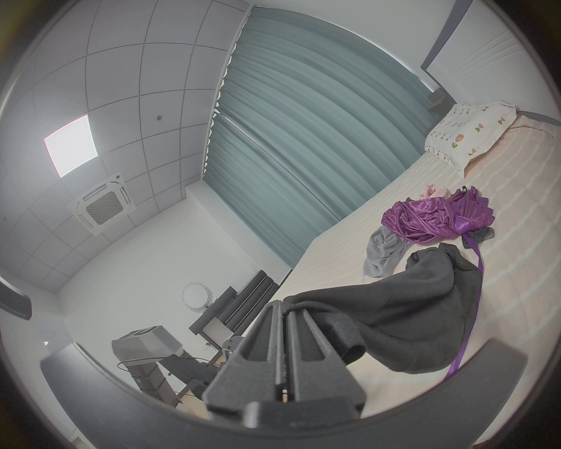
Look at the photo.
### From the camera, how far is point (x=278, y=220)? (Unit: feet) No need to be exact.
Roughly 8 ft.

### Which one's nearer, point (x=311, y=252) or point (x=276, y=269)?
Point (x=311, y=252) sits closer.

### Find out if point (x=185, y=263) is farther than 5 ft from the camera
Yes

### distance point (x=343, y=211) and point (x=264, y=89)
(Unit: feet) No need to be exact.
Straight line: 6 ft.

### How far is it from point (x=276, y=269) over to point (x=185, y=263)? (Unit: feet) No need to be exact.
Straight line: 6 ft.

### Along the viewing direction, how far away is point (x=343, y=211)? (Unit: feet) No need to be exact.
About 6 ft.

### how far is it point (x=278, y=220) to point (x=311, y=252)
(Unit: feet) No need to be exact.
Roughly 4 ft in a straight line.

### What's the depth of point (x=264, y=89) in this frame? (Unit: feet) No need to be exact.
Approximately 5 ft.

